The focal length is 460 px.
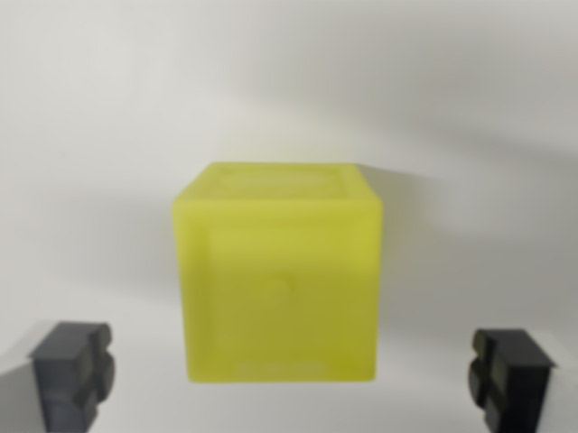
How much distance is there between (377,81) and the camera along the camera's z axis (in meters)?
0.159

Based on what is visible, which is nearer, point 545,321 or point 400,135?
point 400,135

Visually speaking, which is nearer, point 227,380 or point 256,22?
point 227,380

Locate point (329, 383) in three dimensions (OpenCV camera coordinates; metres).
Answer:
(0.014, 0.070, 0.193)

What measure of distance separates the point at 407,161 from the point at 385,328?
6.9cm

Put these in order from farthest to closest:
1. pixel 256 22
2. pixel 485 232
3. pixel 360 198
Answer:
pixel 485 232
pixel 256 22
pixel 360 198

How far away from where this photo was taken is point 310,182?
0.465 feet

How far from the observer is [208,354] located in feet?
0.435

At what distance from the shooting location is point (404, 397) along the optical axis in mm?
195

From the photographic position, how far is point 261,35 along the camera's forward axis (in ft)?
0.509

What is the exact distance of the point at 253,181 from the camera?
14.3 cm

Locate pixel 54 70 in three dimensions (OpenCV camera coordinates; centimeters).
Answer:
(-8.3, -5.1, 15.8)

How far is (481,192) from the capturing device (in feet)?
0.559

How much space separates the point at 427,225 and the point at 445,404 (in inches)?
3.20

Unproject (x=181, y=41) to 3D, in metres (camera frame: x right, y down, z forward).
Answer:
(-0.039, -0.060, 0.156)

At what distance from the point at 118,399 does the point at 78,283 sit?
0.177 ft

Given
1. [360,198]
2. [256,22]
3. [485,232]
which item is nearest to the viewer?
[360,198]

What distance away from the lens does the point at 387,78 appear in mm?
159

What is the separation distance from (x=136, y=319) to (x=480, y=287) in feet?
0.451

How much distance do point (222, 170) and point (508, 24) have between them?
4.26 inches

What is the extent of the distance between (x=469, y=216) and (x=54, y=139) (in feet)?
0.505

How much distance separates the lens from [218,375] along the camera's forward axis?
133 millimetres

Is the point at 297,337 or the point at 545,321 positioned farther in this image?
the point at 545,321
